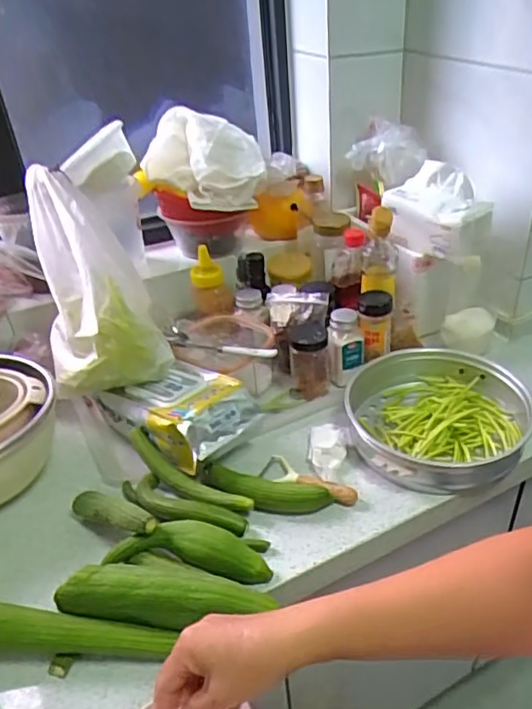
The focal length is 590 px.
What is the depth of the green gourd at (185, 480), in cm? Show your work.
Edges: (128, 435), (249, 512)
Physical size ≈ 18.0 cm
Apparent size = sqrt((249 - 128)^2 + (512 - 435)^2) = 143 px
Depth = focal length * physical size / apparent size = 590 * 18.0 / 143 = 74.3 cm
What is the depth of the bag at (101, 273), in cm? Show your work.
Edges: (43, 165), (80, 394)
Physical size ≈ 31.5 cm
Apparent size = sqrt((80 - 43)^2 + (394 - 165)^2) = 232 px
Depth = focal length * physical size / apparent size = 590 * 31.5 / 232 = 80.1 cm
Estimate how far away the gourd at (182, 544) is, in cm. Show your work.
Edges: (113, 549), (273, 572)
Physical size ≈ 17.9 cm
Apparent size = sqrt((273 - 113)^2 + (572 - 549)^2) = 162 px
Depth = focal length * physical size / apparent size = 590 * 17.9 / 162 = 65.2 cm
